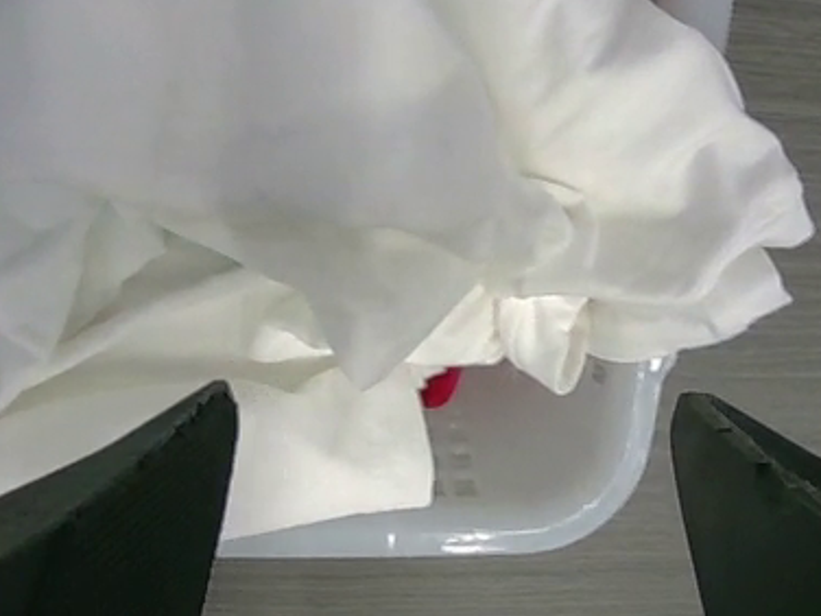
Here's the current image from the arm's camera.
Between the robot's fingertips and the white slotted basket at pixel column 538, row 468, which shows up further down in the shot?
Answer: The white slotted basket at pixel column 538, row 468
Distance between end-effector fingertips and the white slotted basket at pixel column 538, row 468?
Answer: 134 mm
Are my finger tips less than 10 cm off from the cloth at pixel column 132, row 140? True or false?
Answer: True
